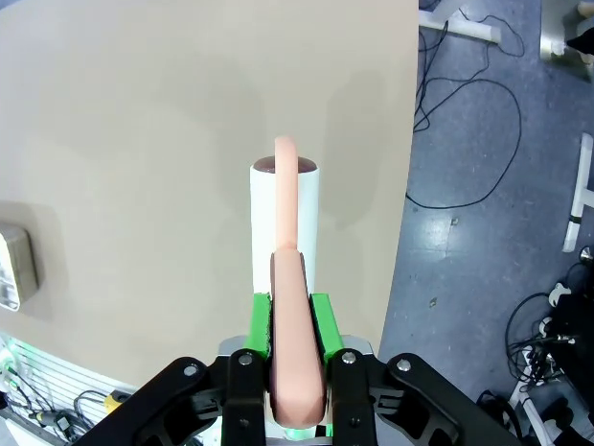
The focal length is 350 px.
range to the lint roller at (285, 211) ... 193 millimetres
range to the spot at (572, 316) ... 966 millimetres
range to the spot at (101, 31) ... 333 millimetres
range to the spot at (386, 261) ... 359 millimetres
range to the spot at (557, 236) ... 1036 millimetres
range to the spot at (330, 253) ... 365 millimetres
